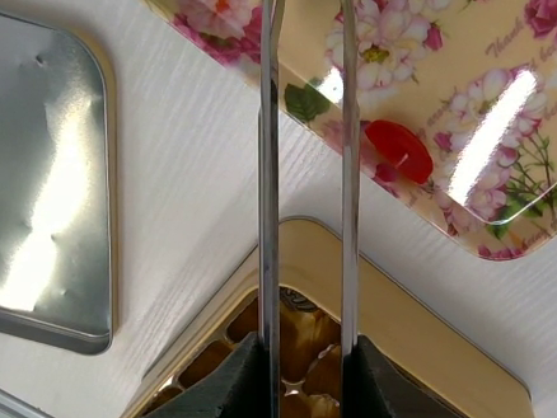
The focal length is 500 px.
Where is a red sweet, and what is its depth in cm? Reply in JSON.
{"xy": [396, 141], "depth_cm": 20.4}
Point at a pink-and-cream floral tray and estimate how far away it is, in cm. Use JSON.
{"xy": [539, 88], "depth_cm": 19.3}
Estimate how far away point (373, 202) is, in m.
0.232
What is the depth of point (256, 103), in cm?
21.5
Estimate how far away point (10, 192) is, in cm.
25.7
